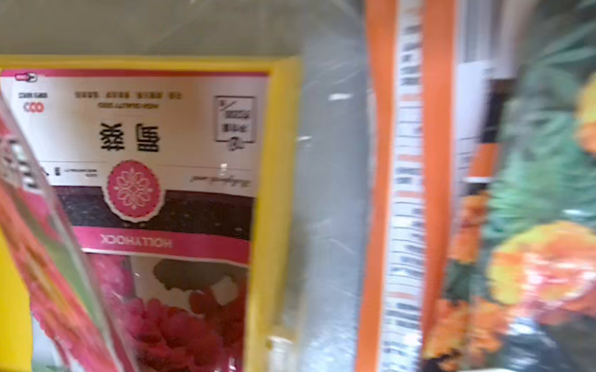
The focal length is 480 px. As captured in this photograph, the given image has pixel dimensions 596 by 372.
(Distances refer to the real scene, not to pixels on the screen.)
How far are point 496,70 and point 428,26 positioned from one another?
0.072 ft

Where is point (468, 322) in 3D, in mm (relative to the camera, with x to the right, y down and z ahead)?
(53, 42, 179)

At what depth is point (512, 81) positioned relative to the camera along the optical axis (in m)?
0.155

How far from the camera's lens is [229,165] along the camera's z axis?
18.3 centimetres

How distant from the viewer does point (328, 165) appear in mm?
182

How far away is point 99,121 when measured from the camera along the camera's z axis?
178 millimetres

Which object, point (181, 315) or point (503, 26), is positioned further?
point (181, 315)

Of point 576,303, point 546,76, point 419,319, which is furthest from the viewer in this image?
point 419,319

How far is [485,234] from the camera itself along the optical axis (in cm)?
16.3

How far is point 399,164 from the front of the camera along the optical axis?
177mm

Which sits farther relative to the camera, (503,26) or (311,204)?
(311,204)

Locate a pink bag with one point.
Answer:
(48, 262)

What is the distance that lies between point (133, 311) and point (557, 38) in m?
0.164

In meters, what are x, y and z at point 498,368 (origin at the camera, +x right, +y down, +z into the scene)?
(0.061, 0.056, 0.178)

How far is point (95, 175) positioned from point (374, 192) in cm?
10.6

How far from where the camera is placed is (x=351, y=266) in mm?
191

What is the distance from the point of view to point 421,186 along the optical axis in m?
0.176

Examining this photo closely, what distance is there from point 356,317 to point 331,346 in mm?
16
